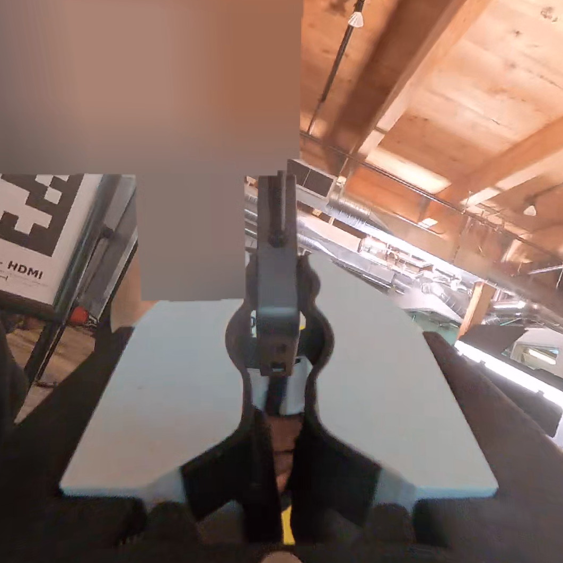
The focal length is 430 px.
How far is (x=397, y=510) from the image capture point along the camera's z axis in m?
0.060

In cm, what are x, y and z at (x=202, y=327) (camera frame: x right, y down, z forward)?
(-1.8, 1.1, 9.5)

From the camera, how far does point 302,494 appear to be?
0.524ft

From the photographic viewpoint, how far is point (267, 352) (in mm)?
124

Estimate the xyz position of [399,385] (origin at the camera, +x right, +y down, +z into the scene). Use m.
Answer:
(0.022, 0.020, 0.081)

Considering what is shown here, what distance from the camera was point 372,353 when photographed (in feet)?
0.290

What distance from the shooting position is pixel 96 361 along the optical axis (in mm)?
85

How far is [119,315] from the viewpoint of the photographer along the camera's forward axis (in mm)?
920

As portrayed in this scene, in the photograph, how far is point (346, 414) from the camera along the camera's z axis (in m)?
0.075

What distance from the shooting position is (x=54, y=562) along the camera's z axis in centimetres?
5.4

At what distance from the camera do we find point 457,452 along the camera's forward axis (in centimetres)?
6.9
